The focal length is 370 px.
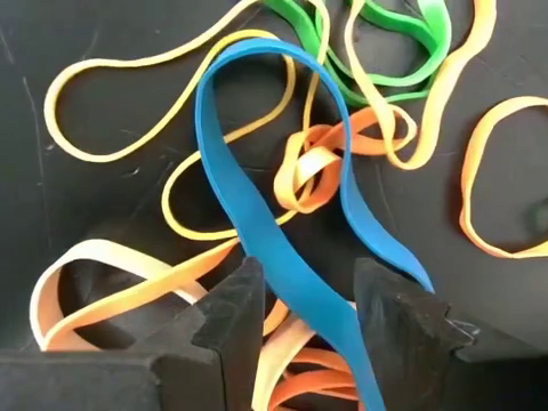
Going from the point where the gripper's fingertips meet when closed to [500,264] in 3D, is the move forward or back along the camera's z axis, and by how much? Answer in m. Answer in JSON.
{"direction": "forward", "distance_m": 0.029}

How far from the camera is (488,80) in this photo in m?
0.122

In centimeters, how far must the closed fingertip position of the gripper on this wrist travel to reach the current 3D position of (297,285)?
0.7

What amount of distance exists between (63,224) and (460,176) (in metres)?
0.131

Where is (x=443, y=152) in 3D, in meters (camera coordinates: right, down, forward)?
(0.058, -0.018, 0.125)

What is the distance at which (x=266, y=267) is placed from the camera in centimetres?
10.9

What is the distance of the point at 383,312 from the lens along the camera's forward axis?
84mm

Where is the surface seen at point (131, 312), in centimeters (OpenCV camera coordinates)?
(-4.7, 3.5, 12.1)

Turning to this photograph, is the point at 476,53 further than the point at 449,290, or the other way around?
the point at 449,290

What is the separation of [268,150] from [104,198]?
52mm

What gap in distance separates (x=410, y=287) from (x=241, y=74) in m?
0.075

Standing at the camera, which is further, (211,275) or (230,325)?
(211,275)

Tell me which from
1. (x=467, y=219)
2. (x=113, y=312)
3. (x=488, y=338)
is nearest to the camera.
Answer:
(x=488, y=338)

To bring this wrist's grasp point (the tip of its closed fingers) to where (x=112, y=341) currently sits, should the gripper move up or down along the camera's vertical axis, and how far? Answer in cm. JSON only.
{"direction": "down", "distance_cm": 2.5}

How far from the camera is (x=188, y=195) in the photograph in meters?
0.115

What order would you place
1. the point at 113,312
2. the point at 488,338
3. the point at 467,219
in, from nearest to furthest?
the point at 488,338
the point at 113,312
the point at 467,219

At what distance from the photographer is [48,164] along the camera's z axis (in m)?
0.108

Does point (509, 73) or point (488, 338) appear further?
point (509, 73)

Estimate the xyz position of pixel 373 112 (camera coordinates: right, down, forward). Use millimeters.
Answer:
(30, -28, 111)

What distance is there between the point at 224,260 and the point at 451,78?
0.304ft

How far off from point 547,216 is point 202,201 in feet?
0.416

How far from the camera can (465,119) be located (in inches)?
4.87

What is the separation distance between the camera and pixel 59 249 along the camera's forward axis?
11.4cm

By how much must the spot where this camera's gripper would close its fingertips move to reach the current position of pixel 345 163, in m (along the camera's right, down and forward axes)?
(0.010, -0.032, -0.001)

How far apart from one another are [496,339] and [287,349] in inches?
2.67

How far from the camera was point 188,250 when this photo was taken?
0.392 feet

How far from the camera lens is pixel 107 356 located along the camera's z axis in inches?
1.38
